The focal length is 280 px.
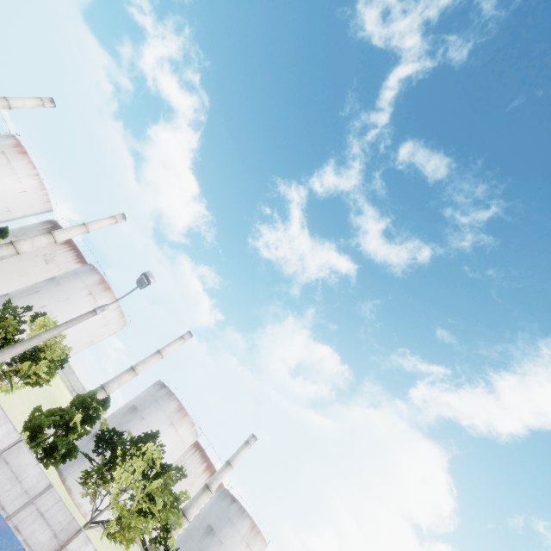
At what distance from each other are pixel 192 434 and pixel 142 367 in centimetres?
1462

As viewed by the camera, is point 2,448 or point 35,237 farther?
point 35,237

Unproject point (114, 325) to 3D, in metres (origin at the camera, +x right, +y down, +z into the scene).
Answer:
(-27.78, 8.67, 47.41)

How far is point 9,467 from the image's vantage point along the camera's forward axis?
1452cm

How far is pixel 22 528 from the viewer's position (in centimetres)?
1424

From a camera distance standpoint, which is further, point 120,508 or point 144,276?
point 120,508

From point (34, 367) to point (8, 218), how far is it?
140 feet

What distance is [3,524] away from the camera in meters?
12.2

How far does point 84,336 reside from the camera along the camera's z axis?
144 feet

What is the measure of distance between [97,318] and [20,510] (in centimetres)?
3428

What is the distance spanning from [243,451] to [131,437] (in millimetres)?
37610

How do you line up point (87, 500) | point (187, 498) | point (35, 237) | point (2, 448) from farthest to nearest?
point (35, 237) → point (87, 500) → point (187, 498) → point (2, 448)

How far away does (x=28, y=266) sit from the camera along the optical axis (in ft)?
230

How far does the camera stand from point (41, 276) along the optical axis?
70.8 m

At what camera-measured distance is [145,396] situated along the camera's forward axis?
1887 inches

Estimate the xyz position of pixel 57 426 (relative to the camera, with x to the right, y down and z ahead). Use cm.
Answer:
(-1534, 1062, 1936)

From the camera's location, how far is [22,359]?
61.9ft

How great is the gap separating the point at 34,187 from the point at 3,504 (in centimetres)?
4799

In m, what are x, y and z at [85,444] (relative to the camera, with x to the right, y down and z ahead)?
(-28.40, 25.31, 41.22)

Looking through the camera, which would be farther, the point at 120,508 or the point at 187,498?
the point at 187,498

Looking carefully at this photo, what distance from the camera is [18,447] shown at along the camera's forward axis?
14.9 meters

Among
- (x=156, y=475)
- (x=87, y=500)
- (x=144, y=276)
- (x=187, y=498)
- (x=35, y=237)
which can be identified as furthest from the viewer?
(x=35, y=237)

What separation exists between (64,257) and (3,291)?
14489 millimetres
